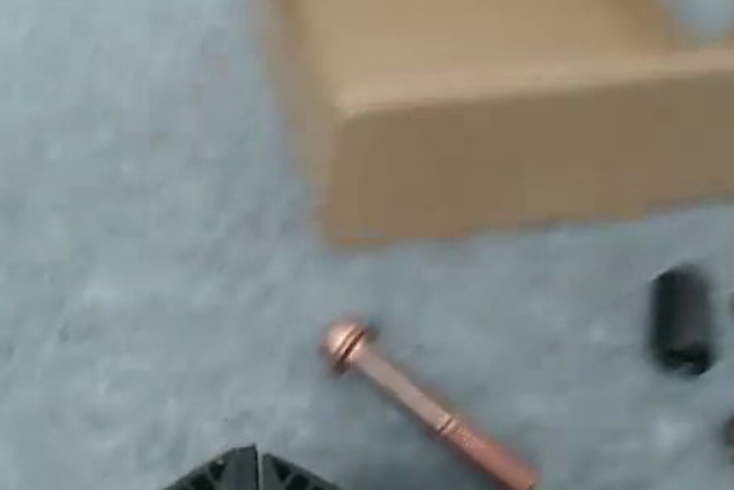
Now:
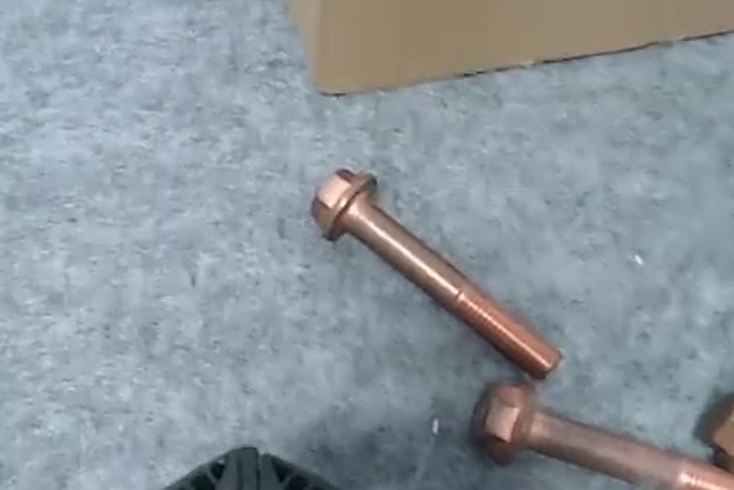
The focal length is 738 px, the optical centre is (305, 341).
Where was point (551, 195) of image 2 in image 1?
[528, 340]
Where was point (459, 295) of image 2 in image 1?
[449, 424]
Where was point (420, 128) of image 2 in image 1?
[414, 280]
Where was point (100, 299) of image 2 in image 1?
[137, 421]
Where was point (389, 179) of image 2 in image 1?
[387, 324]
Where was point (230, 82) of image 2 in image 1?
[253, 237]
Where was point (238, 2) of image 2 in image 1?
[261, 173]
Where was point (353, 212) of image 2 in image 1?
[358, 350]
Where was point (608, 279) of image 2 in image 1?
[578, 413]
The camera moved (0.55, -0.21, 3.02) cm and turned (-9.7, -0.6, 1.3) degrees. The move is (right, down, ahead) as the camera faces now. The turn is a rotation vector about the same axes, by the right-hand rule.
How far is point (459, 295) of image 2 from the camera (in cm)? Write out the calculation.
In image 1: (449, 424)
Lens distortion: small
With the camera's turn undone = (449, 424) rotated by (9.7, 0.6, -1.3) degrees = (457, 295)
Parallax in x = 457 - 459 = -2 px, too small to triangulate
Depth by eye ≈ 18.8 cm
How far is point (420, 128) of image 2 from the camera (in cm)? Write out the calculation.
In image 1: (414, 280)
Lens distortion: small
With the camera's turn undone = (414, 280) rotated by (9.7, 0.6, -1.3) degrees = (422, 148)
Parallax in y = 148 - 128 = 20 px
Pixels from centre = 148 - 341 = -193 px
Depth = (focal length * move down - pixels from centre * move ahead) / parallax = (738 * (-0.21) - (-193) * 3.02) / 20 = (-154.98 - (-582.86)) / 20 = 427.88 / 20 = 21.4 cm
